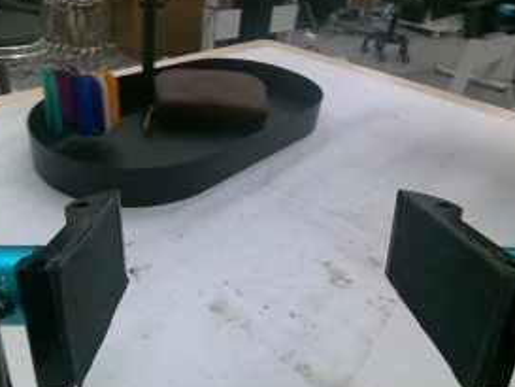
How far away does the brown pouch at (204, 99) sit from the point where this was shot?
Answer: 36.9cm
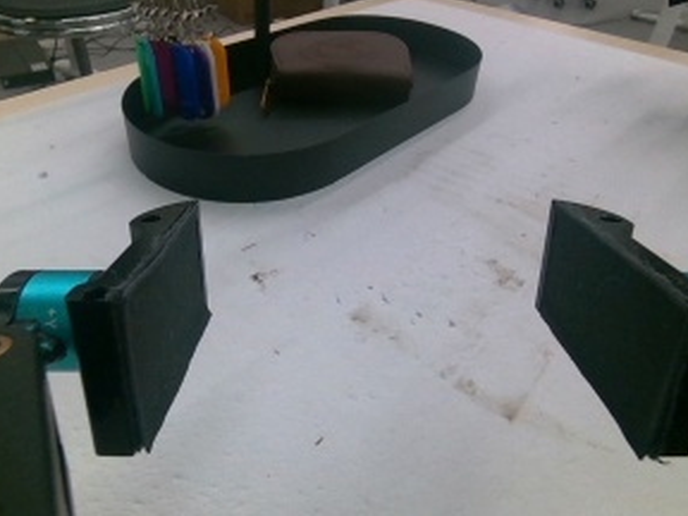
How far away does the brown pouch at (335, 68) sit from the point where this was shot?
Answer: 37.6cm
